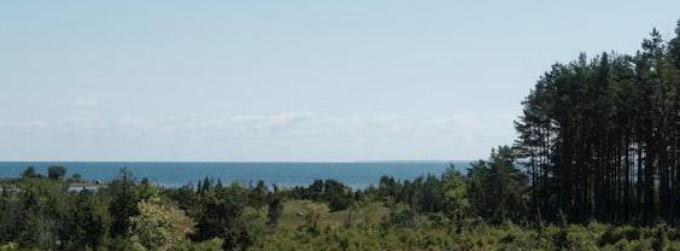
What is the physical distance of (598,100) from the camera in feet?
197

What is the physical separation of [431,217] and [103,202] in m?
26.1

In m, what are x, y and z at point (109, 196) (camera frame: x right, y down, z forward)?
(-21.09, 6.50, 73.36)

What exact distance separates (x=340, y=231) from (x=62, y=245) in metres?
18.2

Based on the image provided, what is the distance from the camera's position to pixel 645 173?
57500mm

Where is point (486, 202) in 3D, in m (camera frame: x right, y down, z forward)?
(14.11, 7.39, 72.22)

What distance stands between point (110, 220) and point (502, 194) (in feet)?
121

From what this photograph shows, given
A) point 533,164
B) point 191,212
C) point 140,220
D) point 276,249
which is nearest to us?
point 140,220

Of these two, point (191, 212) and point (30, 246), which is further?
point (191, 212)

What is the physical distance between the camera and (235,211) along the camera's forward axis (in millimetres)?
55521

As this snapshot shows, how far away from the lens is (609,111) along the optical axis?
194 ft

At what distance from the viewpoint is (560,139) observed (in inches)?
2736

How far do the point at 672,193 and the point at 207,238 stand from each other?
33.6m

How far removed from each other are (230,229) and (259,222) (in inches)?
407

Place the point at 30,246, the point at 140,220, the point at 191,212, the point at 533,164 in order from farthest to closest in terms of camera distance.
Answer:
the point at 533,164, the point at 191,212, the point at 30,246, the point at 140,220

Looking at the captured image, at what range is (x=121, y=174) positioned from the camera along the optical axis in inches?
2490

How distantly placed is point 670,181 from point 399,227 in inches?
822

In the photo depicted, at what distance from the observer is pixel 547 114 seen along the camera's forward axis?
67961 mm

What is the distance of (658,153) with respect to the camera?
56.2 meters

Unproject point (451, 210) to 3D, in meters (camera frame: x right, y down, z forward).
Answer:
(10.90, 8.31, 73.56)

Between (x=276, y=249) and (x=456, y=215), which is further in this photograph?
(x=456, y=215)

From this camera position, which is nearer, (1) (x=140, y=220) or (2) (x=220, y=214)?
(1) (x=140, y=220)

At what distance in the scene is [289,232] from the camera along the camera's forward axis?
5466cm
